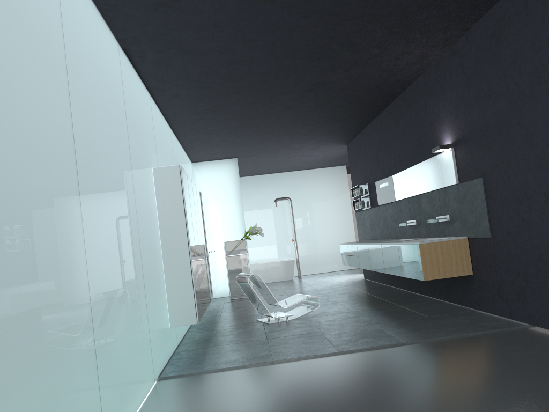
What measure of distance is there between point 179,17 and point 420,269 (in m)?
4.63

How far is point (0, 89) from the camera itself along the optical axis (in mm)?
2393

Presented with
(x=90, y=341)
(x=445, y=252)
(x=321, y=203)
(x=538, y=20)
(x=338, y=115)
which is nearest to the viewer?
(x=90, y=341)

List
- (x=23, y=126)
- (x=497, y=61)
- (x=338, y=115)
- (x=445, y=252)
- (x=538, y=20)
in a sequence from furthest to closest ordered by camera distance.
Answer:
1. (x=338, y=115)
2. (x=445, y=252)
3. (x=497, y=61)
4. (x=538, y=20)
5. (x=23, y=126)

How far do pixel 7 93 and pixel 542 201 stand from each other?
507cm

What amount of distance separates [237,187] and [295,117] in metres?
3.99

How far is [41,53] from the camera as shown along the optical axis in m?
2.99

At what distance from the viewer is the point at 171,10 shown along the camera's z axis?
189 inches

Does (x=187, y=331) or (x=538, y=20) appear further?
(x=187, y=331)

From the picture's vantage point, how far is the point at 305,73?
7125 mm

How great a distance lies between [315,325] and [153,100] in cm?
431

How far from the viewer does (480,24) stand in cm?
593

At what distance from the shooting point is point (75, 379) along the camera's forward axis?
292 cm

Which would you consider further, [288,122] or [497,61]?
[288,122]

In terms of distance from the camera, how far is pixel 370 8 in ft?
17.3

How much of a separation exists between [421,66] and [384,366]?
4842mm

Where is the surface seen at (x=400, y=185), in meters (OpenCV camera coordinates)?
(2.48, -0.60, 9.39)

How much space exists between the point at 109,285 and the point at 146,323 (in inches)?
52.2

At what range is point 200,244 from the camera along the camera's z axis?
818 centimetres

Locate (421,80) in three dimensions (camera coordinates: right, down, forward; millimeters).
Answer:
(2438, -2255, 7875)

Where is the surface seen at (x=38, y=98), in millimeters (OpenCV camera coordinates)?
(-1422, -708, 2869)

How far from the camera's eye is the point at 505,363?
437cm

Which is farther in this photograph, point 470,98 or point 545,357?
point 470,98
